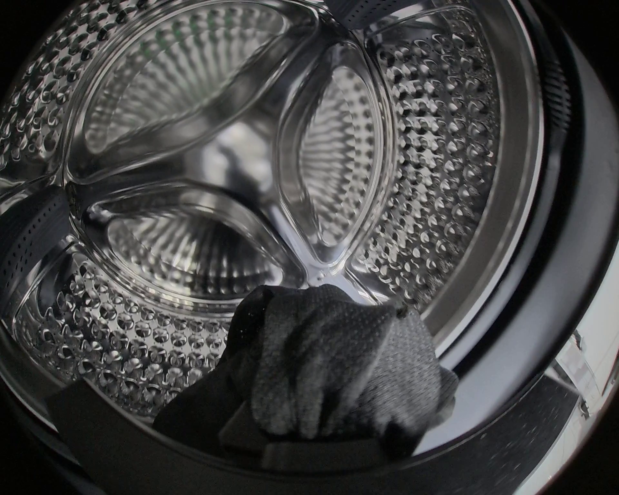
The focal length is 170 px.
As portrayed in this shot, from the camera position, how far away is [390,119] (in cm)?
22.6

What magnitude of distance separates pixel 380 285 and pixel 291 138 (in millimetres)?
257

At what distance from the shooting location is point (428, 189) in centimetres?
22.3

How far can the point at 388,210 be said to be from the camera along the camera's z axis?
0.953 feet

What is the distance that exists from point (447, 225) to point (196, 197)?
1.116 ft

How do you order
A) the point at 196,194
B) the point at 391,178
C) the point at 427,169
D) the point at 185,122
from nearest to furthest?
the point at 185,122
the point at 196,194
the point at 427,169
the point at 391,178

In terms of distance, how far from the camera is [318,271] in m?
0.318

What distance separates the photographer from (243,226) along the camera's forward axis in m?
0.208

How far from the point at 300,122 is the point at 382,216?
21.7cm

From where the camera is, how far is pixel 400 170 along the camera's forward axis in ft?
0.857

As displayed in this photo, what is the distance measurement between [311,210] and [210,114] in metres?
0.181

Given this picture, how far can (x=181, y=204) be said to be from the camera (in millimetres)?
164

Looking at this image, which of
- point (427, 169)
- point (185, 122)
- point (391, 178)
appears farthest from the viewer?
point (391, 178)

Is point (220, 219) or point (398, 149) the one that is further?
point (398, 149)

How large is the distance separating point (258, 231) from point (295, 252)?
0.249 feet

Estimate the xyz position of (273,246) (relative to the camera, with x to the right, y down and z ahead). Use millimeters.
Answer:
(-52, -1, 244)

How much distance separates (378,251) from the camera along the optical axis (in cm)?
29.4

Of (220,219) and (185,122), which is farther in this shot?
(220,219)

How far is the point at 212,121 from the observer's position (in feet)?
0.425

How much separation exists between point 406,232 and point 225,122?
299 mm

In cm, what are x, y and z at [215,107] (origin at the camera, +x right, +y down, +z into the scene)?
(-9.4, -14.0, 12.2)

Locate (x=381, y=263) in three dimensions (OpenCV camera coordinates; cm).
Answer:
(12.9, 2.9, 28.2)

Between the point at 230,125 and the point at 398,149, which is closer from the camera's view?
the point at 230,125
